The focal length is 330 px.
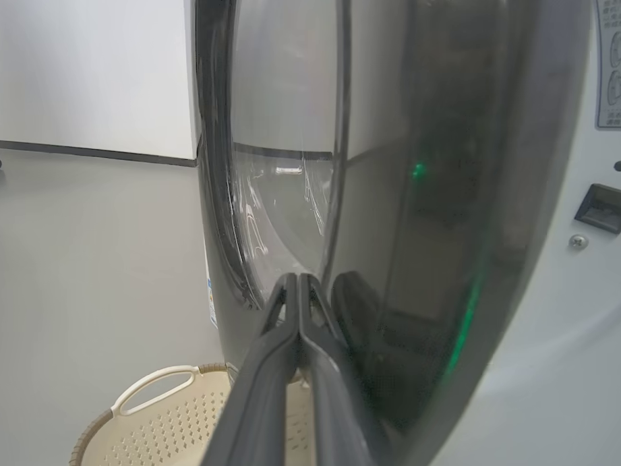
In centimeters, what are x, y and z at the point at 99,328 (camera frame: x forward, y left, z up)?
(61.0, 40.5, -18.4)

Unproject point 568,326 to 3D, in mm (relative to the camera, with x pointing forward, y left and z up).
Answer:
(165, -124, -45)

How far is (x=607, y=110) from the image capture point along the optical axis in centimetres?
14.2

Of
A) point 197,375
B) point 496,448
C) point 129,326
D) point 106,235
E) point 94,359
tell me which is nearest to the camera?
point 496,448

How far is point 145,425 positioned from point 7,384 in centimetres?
28.4

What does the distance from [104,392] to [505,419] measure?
55.0cm

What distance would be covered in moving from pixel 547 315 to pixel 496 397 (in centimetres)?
5.9

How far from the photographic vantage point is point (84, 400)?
48.3 centimetres

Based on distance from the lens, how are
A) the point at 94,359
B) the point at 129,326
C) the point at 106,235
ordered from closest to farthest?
the point at 94,359 < the point at 129,326 < the point at 106,235

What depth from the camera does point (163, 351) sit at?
22.99 inches

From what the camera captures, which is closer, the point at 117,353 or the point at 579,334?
the point at 579,334

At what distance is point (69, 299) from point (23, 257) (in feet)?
0.800

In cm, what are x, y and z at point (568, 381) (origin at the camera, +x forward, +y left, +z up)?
(16.7, -12.6, -7.3)

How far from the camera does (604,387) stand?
156 mm

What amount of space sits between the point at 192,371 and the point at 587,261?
41.4cm

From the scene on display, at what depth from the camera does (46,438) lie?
42.5 centimetres

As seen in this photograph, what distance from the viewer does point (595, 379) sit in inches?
6.22

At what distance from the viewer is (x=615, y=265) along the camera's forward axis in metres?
0.148

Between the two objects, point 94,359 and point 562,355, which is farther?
point 94,359

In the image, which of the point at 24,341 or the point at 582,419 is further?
the point at 24,341

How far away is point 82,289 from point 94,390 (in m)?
0.286

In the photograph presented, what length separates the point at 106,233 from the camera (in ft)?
2.988

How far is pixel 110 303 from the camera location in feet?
2.203
